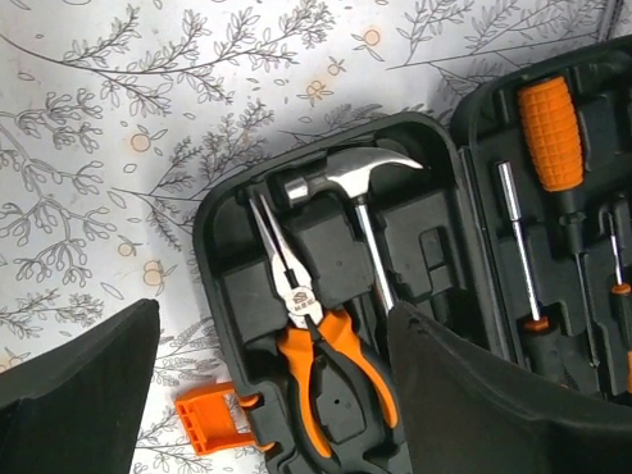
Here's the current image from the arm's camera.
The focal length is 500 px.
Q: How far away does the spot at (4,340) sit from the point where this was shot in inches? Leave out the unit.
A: 9.3
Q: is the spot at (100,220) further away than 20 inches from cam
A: No.
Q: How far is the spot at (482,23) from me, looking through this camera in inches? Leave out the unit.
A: 11.4
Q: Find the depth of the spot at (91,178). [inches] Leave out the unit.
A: 9.4
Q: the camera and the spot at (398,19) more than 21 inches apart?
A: No.
